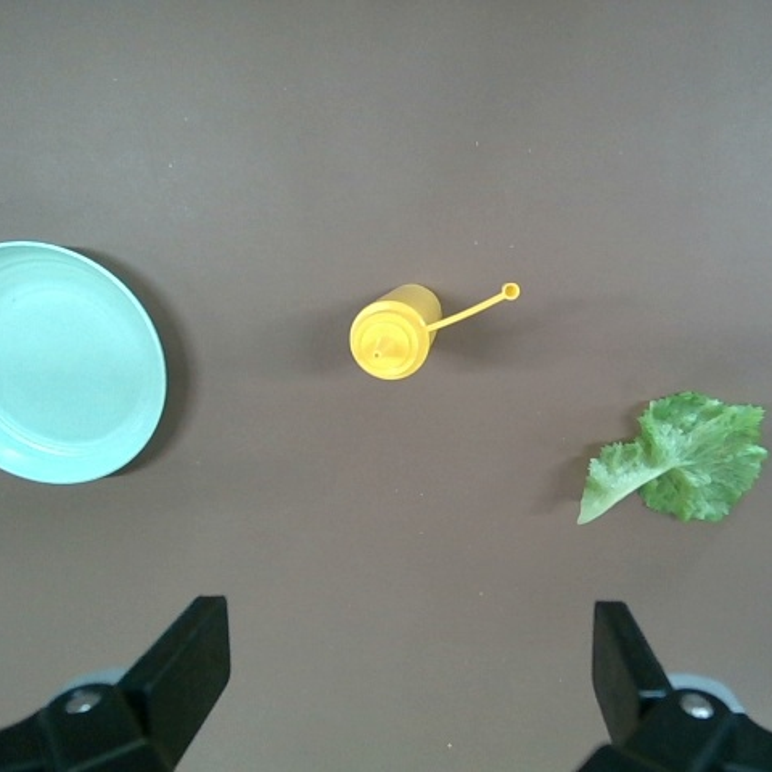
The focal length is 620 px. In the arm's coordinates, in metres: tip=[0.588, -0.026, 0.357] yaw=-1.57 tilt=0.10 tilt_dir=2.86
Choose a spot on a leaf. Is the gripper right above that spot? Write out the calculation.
Leaf: at (695, 457)
Spot straight below the gripper: (451, 369)
Gap right in the picture ≈ 0.199 m
Gap up in the picture ≈ -0.072 m
Picture right, in the arm's axes = (cos(yaw), sin(yaw)) = (cos(-1.57), sin(-1.57)) = (0.001, -1.000)
Picture up, in the arm's axes = (-sin(yaw), cos(yaw)) = (1.000, 0.001)
Move = gap right * picture right + gap up * picture up = 0.199 * (0.001, -1.000) + (-0.072) * (1.000, 0.001) = (-0.072, -0.199) m
Target = tip + move = (0.588, -0.026) + (-0.072, -0.199) = (0.516, -0.225) m
Length of the move = sqrt((-0.072)^2 + (-0.199)^2) = 0.212 m
Lined up (within 0.02 m)? 0.212 >= 0.02, so no
